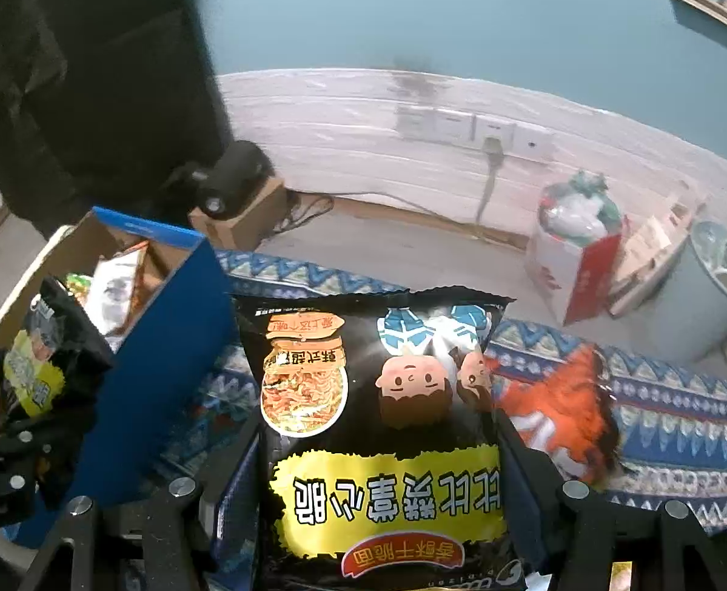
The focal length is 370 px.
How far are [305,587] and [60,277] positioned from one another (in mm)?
452

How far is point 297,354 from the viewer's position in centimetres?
10.1

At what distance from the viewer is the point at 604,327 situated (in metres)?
0.736

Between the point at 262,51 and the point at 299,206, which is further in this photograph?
the point at 299,206

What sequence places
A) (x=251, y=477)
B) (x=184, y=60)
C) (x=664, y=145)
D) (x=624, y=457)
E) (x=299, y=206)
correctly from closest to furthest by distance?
1. (x=251, y=477)
2. (x=624, y=457)
3. (x=664, y=145)
4. (x=184, y=60)
5. (x=299, y=206)

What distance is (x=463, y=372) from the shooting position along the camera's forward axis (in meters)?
0.097

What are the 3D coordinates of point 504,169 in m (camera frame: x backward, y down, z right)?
(-0.772, -0.289, 0.315)

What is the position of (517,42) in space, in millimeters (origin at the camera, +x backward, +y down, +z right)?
(-544, -484, 281)

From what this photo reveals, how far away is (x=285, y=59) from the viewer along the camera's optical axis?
747 mm

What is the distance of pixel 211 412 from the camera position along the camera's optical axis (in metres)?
0.300

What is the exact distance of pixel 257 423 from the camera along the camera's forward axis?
9.5 cm

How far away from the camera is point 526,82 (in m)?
0.600

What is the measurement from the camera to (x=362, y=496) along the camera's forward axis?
0.081 meters

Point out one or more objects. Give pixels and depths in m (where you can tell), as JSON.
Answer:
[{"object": "grey bin", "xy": [722, 286]}, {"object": "patterned cloth", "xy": [667, 462], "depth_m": 0.236}]

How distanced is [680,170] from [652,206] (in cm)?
11.4

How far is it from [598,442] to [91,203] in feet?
3.025

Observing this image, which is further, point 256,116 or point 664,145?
point 256,116

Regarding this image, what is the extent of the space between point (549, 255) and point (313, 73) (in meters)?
0.650
